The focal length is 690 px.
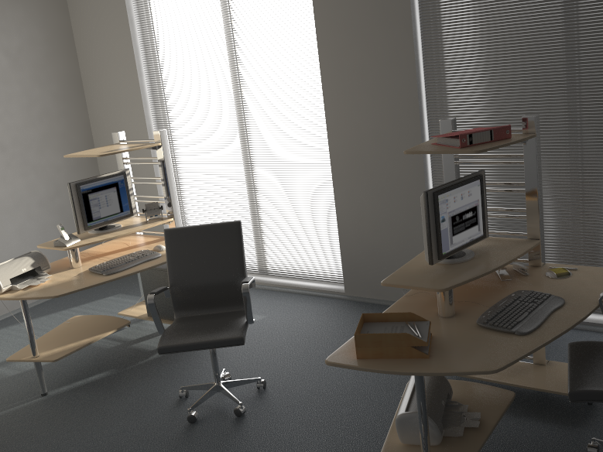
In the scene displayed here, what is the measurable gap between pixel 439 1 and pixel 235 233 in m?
2.10

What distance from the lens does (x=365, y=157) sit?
5193mm

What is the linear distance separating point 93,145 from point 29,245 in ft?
3.90

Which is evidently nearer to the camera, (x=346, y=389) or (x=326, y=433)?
(x=326, y=433)

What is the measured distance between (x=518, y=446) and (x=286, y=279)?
3045 millimetres

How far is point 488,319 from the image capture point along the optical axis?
311 centimetres

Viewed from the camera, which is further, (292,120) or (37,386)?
(292,120)

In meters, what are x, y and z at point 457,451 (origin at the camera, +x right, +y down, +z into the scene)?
(0.68, 0.98, 2.99)

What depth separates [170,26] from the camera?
20.3ft

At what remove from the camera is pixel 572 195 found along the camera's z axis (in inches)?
176

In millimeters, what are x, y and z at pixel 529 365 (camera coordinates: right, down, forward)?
(1304, 800, 3927)

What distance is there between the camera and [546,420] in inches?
143

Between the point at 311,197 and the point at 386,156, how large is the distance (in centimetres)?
96

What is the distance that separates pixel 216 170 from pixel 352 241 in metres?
1.50

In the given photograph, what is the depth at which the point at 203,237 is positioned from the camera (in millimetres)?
4293

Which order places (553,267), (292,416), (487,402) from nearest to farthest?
(487,402) → (553,267) → (292,416)

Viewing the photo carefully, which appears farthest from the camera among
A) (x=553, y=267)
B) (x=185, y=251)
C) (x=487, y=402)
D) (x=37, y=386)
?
(x=37, y=386)

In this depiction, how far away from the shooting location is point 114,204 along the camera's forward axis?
5.15m

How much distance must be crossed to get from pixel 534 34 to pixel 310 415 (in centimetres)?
274

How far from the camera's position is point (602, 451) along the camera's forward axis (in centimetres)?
331

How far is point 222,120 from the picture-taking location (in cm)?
599

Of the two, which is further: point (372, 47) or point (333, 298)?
point (333, 298)

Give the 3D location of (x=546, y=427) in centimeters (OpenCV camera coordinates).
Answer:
(127, 104, 356)
